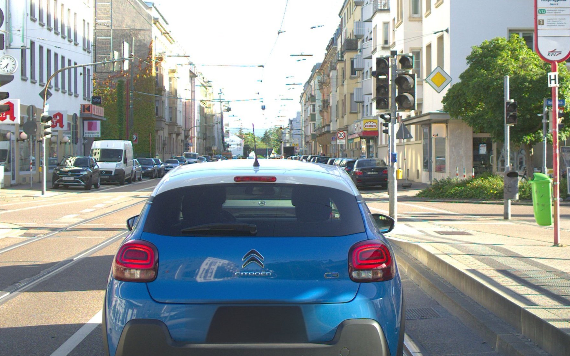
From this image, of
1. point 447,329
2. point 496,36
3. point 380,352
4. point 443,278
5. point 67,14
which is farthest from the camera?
point 67,14

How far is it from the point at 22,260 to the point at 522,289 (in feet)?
28.1

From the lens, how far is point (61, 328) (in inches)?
378

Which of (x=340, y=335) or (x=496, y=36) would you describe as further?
(x=496, y=36)

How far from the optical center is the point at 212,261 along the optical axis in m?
5.92

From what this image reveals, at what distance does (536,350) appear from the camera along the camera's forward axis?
26.4 feet

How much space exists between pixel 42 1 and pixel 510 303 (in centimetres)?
5070

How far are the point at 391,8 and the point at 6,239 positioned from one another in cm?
5461

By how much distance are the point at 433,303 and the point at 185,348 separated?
6007 millimetres

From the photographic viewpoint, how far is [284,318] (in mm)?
5854

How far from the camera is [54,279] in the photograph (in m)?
13.8

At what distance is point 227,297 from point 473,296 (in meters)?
5.64

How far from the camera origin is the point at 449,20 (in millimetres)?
50953

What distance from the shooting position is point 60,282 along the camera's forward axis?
13.2m

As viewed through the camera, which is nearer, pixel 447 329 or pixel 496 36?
pixel 447 329

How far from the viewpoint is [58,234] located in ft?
70.0

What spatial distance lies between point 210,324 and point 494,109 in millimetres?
34601

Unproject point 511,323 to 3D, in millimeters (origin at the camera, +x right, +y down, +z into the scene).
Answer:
(1887, 1204, 9217)

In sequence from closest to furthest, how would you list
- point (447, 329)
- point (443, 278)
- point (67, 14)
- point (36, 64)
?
point (447, 329), point (443, 278), point (36, 64), point (67, 14)

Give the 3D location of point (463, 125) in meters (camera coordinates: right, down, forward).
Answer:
(7.80, -2.30, 48.13)

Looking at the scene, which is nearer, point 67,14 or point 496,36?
point 496,36

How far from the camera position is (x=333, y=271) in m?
5.87

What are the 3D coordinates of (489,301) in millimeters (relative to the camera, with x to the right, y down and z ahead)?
(1879, 1133, 10162)
